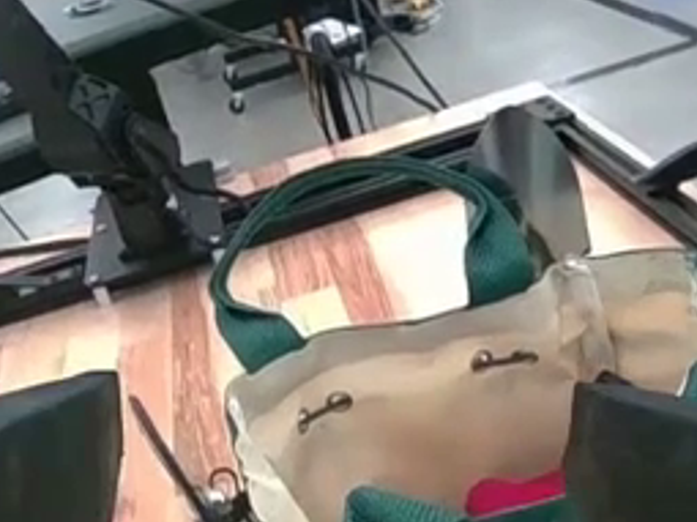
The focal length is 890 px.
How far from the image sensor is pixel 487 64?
135.70 inches

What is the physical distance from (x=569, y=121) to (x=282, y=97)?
108.81 inches

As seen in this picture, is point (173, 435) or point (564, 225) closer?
point (564, 225)

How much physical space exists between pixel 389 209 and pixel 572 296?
1.328ft

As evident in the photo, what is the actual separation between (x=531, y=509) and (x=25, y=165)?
0.897m

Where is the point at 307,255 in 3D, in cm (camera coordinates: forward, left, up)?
(73.2, 3.5, 0.4)

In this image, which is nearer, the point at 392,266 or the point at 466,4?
the point at 392,266

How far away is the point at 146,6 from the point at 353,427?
85.8 centimetres

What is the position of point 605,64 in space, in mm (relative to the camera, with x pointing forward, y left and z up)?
(3176, -879, 679)

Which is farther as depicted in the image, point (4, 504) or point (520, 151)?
point (520, 151)

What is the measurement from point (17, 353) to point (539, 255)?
1.596 ft

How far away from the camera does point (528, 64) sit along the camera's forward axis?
131.53 inches

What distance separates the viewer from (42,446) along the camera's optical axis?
0.078 m

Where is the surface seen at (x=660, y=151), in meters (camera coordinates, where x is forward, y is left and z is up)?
(2.559, -0.855, 0.302)

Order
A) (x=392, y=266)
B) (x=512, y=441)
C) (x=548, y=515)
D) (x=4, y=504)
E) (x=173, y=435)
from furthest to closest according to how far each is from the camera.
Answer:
(x=392, y=266) > (x=173, y=435) > (x=512, y=441) > (x=548, y=515) > (x=4, y=504)

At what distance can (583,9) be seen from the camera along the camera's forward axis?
12.228ft

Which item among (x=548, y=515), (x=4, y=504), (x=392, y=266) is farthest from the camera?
(x=392, y=266)

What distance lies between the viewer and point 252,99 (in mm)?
3514

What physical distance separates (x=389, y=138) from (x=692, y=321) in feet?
1.785

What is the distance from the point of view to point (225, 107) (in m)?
3.533

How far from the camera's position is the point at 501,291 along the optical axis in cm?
35.0

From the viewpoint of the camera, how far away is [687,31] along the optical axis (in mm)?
3249

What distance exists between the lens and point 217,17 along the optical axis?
1.078 metres
